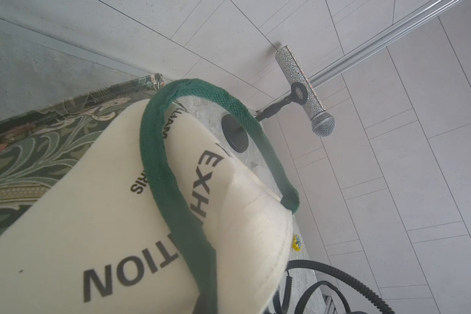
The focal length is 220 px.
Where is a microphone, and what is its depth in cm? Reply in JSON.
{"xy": [324, 124], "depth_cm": 47.8}
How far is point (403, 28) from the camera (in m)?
0.62
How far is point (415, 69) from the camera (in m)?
0.63
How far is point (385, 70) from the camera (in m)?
0.67
